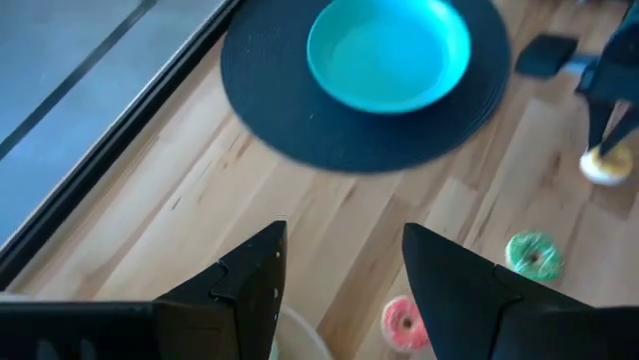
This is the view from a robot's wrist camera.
- Copying the photo's arrangement of the white iced donut at (606, 171) and the red donut at (404, 334) onto a shelf, which side would the white iced donut at (606, 171) occupy, left or right?
- right
- If the gripper must move toward the red donut at (404, 334), should it shift right or left in this view?
- right
- After a vertical cut through the gripper's center, which piece, left or right, should I keep to hold on to the white iced donut at (606, 171)?
- right
